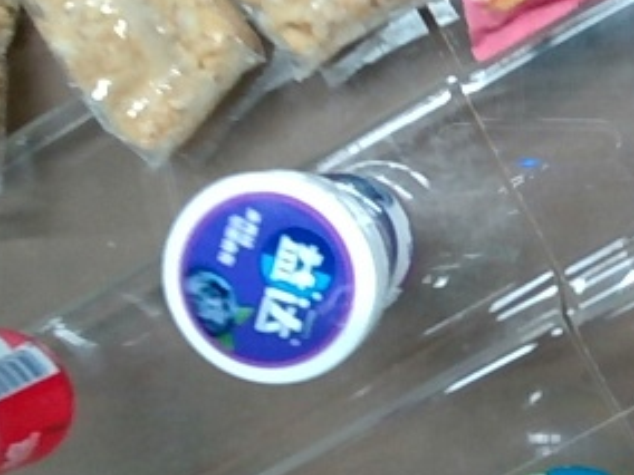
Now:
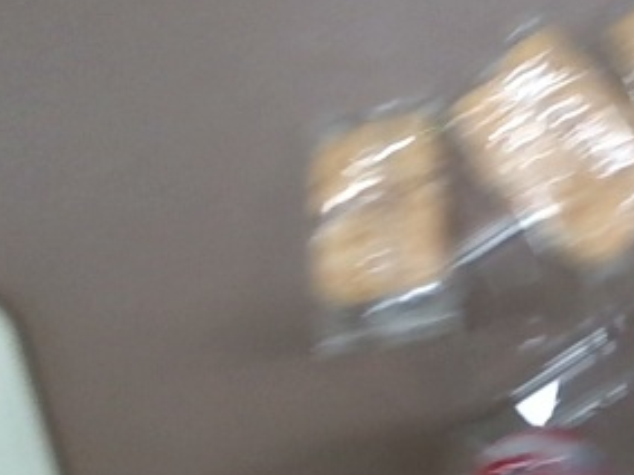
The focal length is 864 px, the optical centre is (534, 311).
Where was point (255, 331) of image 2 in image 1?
out of view
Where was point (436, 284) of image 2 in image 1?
out of view
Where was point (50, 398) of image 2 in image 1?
out of view
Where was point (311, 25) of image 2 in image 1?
out of view
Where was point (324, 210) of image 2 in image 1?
out of view
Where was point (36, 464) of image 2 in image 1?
out of view
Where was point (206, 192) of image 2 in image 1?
out of view
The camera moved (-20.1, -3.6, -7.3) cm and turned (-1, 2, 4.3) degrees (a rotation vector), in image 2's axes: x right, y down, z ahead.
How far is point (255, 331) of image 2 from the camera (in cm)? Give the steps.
In image 1: out of view, so can't triangulate
Depth ≈ 45.4 cm
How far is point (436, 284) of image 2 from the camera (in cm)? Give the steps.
In image 1: out of view, so can't triangulate
Depth ≈ 40.4 cm
